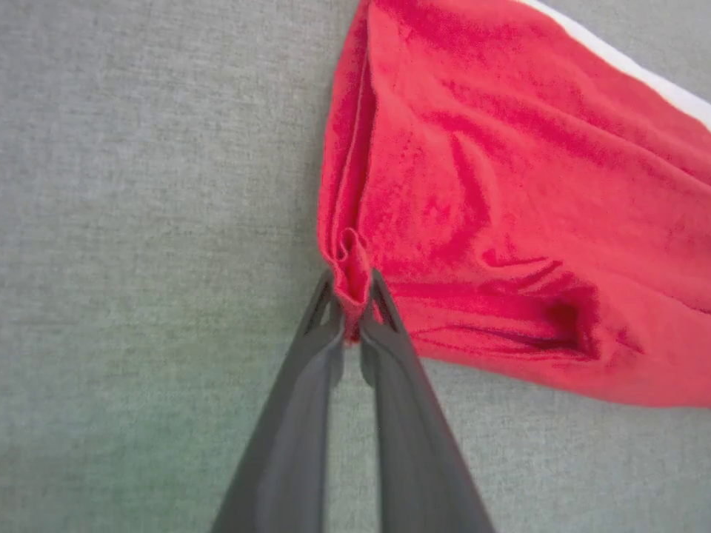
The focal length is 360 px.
Give the depth of the spot at pixel 512,141 relative to the camera. Give it in centimetres. Return JSON. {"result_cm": 14.9}
How far does the spot at pixel 485,383 lie from the point of view of this shot, in centimetres? Return JSON. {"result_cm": 14.8}
At what distance from the camera does the spot at pixel 355,85 appear, in centimetres? Return JSON. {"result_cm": 12.9}
what depth is the spot at pixel 140,450 at
Give it in centimetres. Return JSON. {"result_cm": 9.9}
Say the depth of the spot at pixel 188,391. Give it in centimetres. Return JSON. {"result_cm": 10.4}
Quick one: depth of the spot at pixel 496,111, in centimetres? Return JSON. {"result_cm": 15.0}
What's the depth to the spot at pixel 612,84, in centimetres? Return JSON. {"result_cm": 17.5}
